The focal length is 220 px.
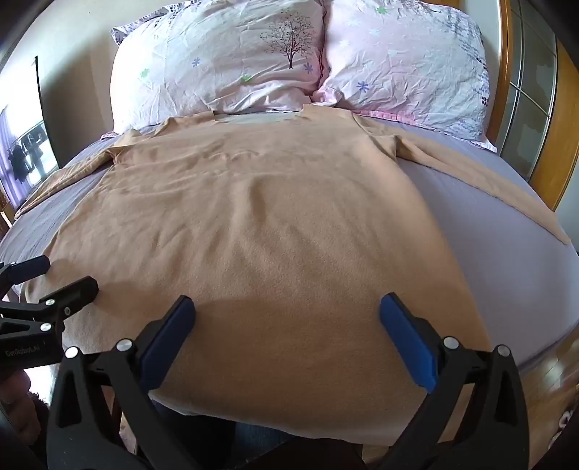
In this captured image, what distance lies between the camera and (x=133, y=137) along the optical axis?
30.6cm

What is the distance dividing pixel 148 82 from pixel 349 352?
1.848 feet

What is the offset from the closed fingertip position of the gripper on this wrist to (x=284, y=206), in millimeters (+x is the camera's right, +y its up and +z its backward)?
(-4, 61, -40)

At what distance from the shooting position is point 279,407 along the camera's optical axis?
7.6 cm

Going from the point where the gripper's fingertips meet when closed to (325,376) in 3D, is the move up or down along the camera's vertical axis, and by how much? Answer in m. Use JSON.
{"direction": "down", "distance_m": 0.027}

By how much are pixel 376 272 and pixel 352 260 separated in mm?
17

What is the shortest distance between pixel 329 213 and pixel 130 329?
15.7cm

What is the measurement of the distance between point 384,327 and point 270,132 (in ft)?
0.953

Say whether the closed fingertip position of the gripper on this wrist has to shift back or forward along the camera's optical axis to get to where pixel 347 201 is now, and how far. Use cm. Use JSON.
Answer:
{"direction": "forward", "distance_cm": 4.4}

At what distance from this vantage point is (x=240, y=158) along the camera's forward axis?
23.3 cm

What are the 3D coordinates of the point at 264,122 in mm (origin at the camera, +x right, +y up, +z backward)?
(-41, 196, -339)

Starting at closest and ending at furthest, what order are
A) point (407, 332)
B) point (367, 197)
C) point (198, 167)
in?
point (407, 332)
point (367, 197)
point (198, 167)

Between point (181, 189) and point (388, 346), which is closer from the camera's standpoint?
point (388, 346)

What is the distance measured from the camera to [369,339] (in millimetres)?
97

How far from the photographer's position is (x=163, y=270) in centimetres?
12.7

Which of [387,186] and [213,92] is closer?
[387,186]

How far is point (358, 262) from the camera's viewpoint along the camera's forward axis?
5.14 inches

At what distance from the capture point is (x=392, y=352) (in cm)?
9.0

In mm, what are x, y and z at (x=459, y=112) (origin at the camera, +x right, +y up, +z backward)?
(392, 288, -335)

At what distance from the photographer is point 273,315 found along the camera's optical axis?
10.8cm

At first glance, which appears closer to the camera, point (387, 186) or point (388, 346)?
point (388, 346)

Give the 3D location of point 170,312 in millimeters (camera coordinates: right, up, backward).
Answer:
(-54, -34, -86)

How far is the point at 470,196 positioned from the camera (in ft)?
0.685

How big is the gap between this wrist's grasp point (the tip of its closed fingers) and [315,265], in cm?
2.5

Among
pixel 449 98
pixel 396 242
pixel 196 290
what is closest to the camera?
pixel 196 290

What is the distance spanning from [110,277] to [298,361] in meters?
0.139

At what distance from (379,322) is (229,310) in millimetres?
79
